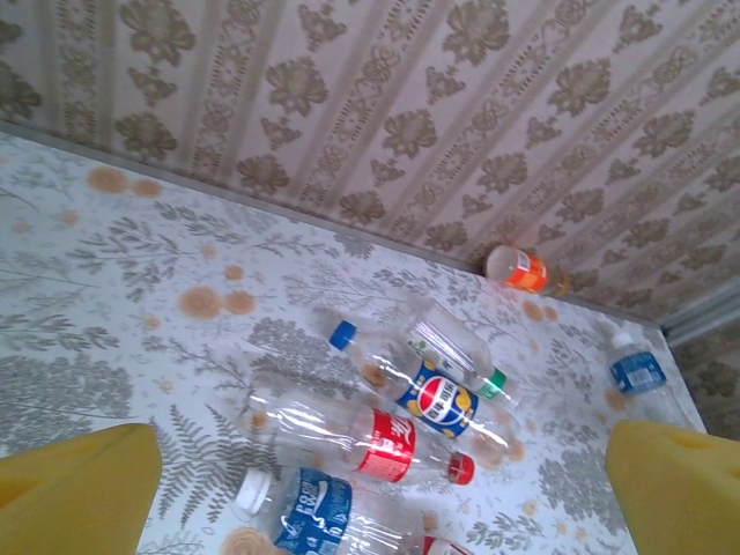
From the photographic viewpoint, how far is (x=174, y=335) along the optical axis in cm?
44.0

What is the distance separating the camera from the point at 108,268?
447 millimetres

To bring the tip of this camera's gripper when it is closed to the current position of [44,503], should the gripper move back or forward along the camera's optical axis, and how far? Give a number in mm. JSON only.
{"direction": "back", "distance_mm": 31}

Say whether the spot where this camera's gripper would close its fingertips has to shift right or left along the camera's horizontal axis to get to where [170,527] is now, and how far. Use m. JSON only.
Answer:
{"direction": "left", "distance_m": 0.163}

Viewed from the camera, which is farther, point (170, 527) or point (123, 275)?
point (123, 275)

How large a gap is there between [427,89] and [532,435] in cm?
44.1

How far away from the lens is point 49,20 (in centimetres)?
42.6

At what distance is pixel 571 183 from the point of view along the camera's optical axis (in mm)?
607

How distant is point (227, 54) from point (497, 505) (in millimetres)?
562

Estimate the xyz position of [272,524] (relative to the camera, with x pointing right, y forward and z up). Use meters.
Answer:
(-0.081, 0.358, -0.197)

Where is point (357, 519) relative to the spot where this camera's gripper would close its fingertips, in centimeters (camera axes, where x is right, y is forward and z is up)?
(-1.5, 28.1, -16.8)

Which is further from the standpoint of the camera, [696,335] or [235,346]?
[696,335]

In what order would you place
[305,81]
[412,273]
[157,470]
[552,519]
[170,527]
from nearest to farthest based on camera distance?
[157,470]
[170,527]
[305,81]
[552,519]
[412,273]

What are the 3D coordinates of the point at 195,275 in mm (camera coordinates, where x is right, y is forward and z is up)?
(-192, 486, 3)

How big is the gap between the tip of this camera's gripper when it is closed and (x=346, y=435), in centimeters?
33.3

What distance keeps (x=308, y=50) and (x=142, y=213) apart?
0.827ft

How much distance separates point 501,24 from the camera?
43.8cm

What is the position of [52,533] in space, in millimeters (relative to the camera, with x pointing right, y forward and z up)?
(-46, 64, -37)

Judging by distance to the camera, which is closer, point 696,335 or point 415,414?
point 415,414

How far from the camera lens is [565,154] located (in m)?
0.57

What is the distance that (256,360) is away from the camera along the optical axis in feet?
1.52

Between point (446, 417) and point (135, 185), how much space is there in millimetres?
435

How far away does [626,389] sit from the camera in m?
0.69

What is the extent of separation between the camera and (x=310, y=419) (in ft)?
1.44

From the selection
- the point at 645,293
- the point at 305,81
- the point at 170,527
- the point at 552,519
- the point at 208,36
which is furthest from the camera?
the point at 645,293

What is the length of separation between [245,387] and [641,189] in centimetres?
57.4

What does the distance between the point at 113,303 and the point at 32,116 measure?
0.853 feet
